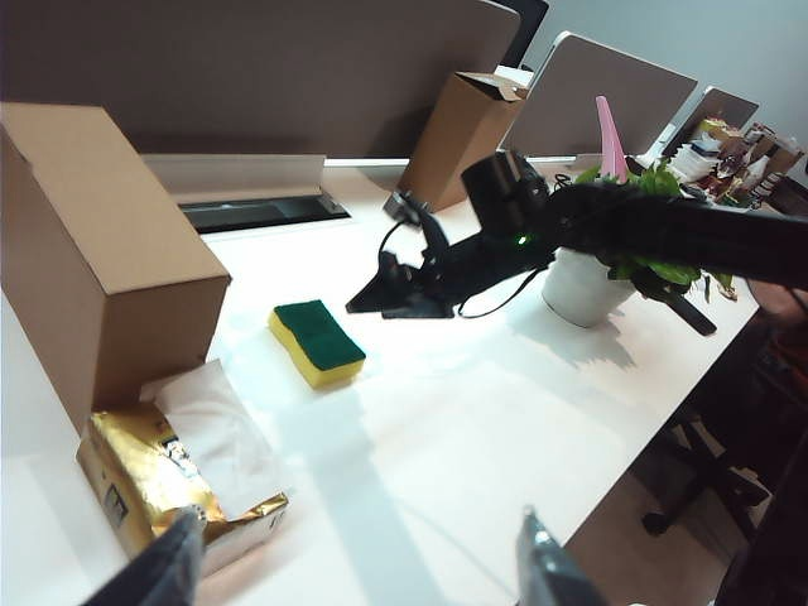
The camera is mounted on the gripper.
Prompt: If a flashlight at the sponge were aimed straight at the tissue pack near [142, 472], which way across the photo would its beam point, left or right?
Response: left

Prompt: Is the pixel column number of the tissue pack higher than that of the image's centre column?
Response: no

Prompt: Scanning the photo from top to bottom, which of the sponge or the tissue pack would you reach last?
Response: the tissue pack

